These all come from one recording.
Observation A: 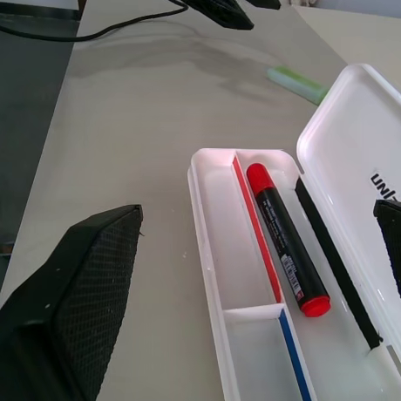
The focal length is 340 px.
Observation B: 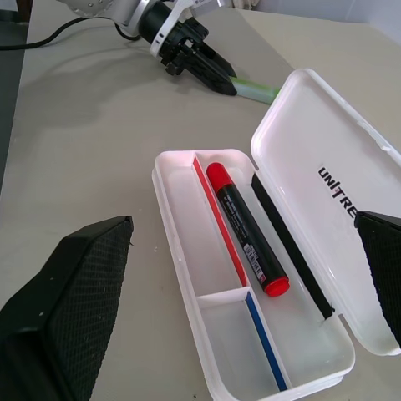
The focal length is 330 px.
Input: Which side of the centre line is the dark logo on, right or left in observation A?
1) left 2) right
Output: 2) right
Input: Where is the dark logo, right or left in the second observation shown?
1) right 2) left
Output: 1) right
